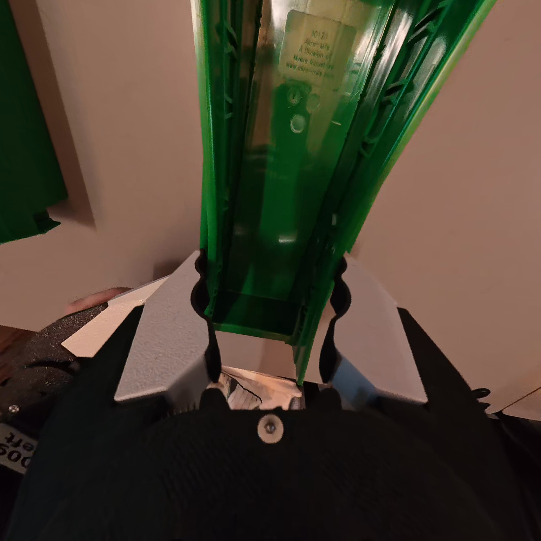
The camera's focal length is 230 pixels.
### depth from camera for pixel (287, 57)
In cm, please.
approximately 13.7 centimeters

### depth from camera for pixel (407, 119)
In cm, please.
approximately 9.1 centimeters

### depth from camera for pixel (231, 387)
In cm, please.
approximately 46.0 centimeters

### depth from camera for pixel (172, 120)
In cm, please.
approximately 20.3 centimeters

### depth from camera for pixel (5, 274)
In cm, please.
approximately 31.6 centimeters

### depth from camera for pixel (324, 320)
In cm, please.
approximately 33.3 centimeters

